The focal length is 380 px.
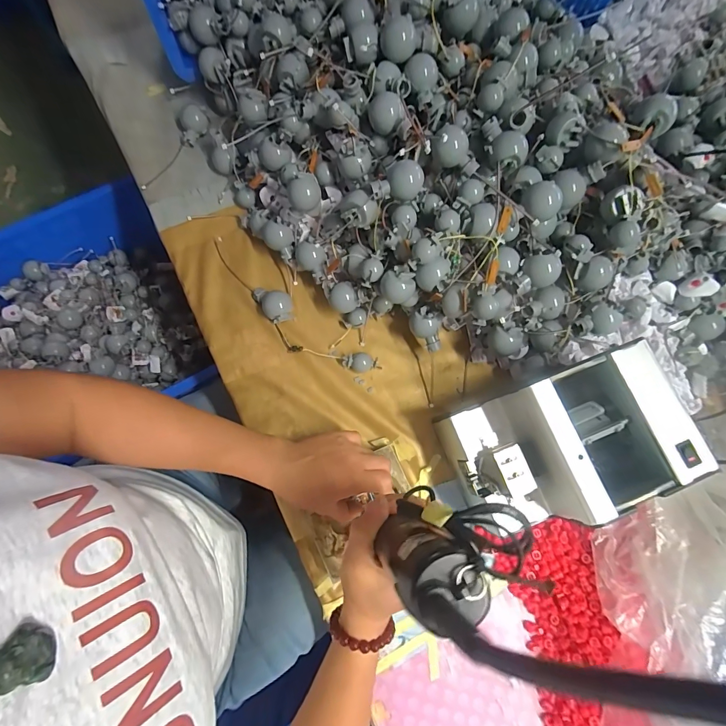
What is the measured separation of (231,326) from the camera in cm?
47.4

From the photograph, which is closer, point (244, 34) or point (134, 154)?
point (244, 34)

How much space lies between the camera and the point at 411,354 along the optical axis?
485 millimetres

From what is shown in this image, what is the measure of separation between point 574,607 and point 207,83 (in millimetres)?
801

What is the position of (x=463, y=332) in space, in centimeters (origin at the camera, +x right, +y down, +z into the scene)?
(12.9, -3.9, 49.4)

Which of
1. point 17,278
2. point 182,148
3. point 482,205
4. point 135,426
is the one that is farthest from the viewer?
point 17,278

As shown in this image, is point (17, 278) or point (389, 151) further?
point (17, 278)

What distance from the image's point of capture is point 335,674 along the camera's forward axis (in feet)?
0.924

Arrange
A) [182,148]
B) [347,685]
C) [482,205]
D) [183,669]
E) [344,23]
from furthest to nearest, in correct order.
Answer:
[182,148] → [344,23] → [482,205] → [347,685] → [183,669]

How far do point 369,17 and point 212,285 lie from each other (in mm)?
358

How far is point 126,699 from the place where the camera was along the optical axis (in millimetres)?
194

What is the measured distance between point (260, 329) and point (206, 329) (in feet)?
0.214

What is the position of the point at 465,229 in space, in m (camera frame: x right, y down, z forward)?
(0.104, -0.135, 0.385)

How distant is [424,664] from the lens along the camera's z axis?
40.1 centimetres

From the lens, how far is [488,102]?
1.287 ft

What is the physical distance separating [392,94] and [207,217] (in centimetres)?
28.9

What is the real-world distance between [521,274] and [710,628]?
1.143 ft

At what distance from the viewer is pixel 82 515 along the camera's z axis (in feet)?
0.737

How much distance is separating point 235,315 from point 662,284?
21.53 inches

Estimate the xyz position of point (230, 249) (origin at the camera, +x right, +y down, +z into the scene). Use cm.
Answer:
(-17.7, -15.2, 50.8)

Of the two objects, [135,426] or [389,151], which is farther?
[389,151]

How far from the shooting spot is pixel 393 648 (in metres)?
0.401

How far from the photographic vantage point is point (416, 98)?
1.354 feet
